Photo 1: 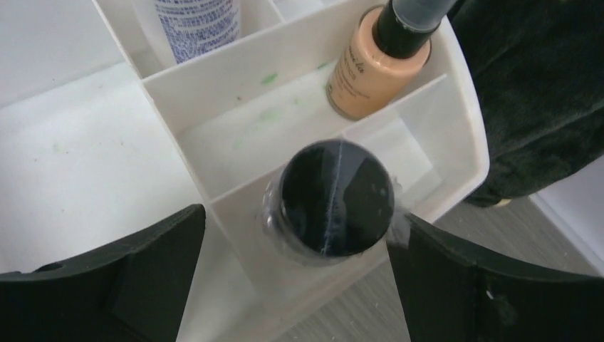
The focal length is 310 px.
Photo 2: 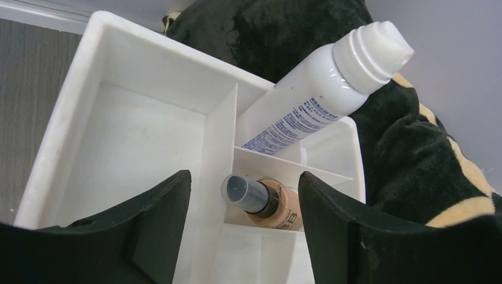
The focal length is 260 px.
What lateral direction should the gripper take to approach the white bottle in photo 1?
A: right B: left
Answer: B
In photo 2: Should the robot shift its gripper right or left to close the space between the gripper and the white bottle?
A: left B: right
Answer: B
